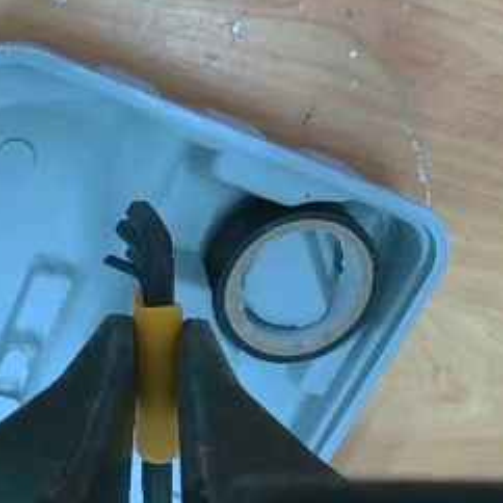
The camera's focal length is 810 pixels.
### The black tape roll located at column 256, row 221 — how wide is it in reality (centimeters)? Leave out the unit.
4.2

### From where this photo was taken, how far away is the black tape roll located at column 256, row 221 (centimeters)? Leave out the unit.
18.9

